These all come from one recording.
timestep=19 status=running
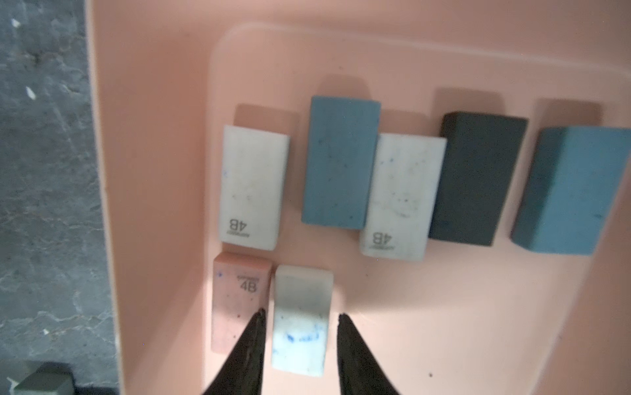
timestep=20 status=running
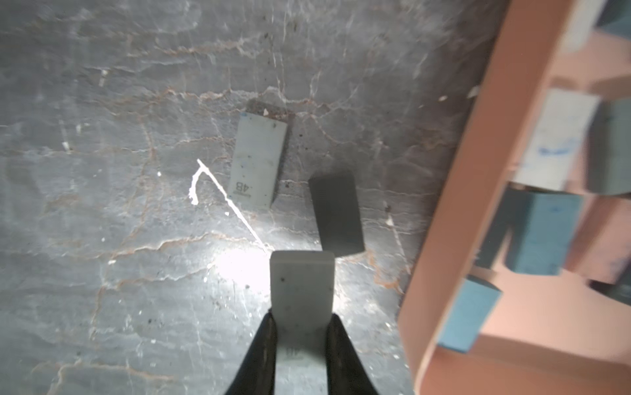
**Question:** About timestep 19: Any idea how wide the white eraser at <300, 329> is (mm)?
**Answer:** ~25 mm.

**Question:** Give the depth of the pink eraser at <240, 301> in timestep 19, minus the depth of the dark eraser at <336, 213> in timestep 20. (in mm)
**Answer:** -32 mm.

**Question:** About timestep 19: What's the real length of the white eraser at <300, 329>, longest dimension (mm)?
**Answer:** ~47 mm.

